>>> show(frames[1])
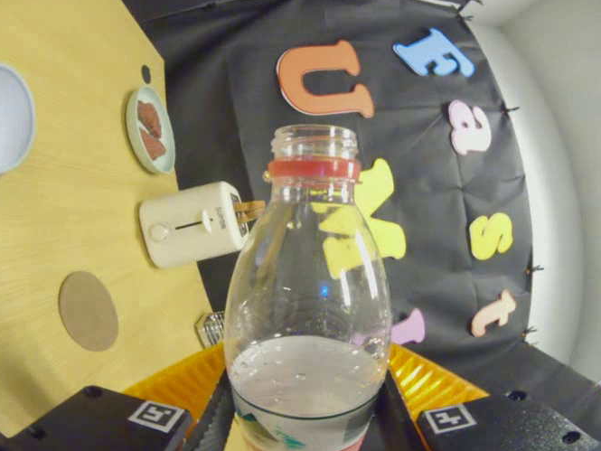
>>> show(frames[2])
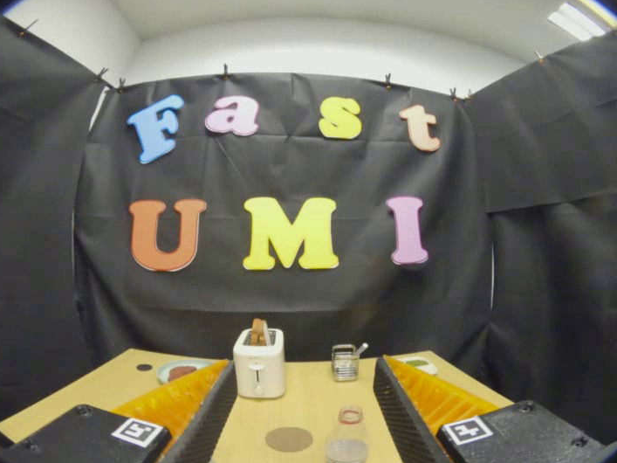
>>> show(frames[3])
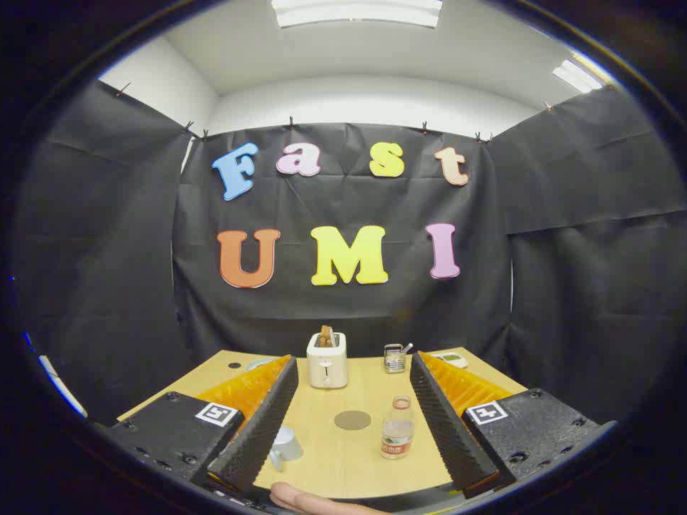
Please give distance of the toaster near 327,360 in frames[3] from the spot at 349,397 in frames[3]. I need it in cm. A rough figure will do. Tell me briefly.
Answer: Best guess: 16 centimetres.
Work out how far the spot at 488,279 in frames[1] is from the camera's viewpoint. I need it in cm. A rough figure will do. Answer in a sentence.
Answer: Its depth is about 106 centimetres.
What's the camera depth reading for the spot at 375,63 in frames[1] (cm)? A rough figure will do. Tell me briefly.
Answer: Looks like 88 centimetres.
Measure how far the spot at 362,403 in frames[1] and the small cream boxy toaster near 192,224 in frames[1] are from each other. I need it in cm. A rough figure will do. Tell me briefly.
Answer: 41 centimetres or so.
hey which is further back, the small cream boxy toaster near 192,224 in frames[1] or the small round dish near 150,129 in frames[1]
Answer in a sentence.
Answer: It's the small round dish.
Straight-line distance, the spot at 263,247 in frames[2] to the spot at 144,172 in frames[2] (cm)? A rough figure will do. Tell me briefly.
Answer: Looks like 64 centimetres.
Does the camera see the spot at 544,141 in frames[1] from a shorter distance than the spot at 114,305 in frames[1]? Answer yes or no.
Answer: No
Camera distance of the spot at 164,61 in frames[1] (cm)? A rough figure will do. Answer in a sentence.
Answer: Its depth is about 74 centimetres.
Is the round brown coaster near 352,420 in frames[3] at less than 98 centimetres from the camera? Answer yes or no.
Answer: Yes
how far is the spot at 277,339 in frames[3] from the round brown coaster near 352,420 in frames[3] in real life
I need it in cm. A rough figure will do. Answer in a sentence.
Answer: It comes to 63 centimetres.
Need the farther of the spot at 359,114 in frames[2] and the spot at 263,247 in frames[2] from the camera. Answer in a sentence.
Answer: The spot at 359,114 in frames[2], it's more distant.
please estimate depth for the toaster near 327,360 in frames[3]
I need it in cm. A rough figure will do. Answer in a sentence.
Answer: That's 65 centimetres.
